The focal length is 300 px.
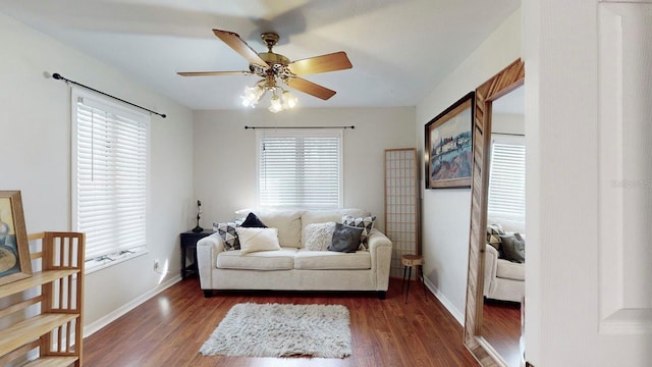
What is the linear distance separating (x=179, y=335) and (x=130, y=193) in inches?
61.7

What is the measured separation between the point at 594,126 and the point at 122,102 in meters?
3.53

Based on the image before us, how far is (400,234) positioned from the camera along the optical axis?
398 cm

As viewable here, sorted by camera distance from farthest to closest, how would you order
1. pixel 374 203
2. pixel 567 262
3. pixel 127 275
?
pixel 374 203 > pixel 127 275 > pixel 567 262

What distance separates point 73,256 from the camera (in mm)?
2348

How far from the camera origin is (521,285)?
68.9 inches

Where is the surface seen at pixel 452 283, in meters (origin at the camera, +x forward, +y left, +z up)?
(2.89, -1.24, -0.98)

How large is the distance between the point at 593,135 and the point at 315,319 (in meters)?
2.64

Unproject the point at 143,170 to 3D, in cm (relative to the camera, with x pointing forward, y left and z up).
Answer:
(328, 203, 14)

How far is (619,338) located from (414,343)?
83.3 inches

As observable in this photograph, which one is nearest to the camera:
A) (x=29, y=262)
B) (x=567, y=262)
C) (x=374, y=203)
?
(x=567, y=262)

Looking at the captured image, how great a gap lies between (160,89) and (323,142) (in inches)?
83.8

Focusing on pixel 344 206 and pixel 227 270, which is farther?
pixel 344 206

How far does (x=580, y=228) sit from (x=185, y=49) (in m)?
2.74

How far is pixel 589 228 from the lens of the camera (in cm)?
50

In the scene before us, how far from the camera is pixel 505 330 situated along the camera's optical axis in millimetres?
1935

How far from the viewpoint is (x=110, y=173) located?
2830mm

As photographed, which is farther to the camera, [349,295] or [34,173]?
[349,295]

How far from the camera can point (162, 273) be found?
358 cm

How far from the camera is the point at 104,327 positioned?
260 cm

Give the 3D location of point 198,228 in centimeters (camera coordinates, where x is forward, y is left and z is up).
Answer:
(408, 177, -63)

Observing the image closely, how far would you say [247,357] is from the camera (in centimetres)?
215

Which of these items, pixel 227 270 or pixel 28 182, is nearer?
pixel 28 182
